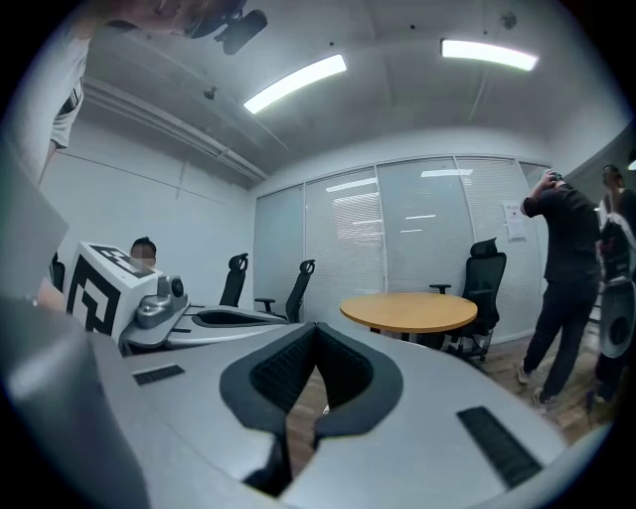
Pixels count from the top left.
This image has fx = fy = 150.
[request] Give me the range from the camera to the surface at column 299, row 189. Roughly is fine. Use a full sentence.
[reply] In this image, the depth of the surface at column 299, row 189 is roughly 2.3 meters.
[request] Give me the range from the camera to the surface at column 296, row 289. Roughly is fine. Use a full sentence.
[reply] In this image, the depth of the surface at column 296, row 289 is roughly 1.6 meters.
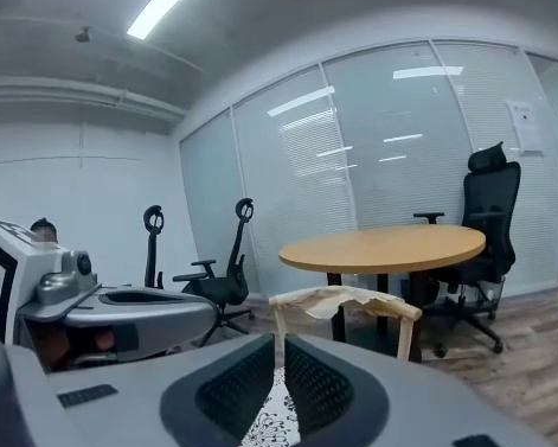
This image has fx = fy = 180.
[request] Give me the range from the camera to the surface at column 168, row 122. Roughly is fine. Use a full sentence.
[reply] In this image, the depth of the surface at column 168, row 122 is roughly 2.6 meters.
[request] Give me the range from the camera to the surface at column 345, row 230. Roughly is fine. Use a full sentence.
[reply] In this image, the depth of the surface at column 345, row 230 is roughly 1.5 meters.
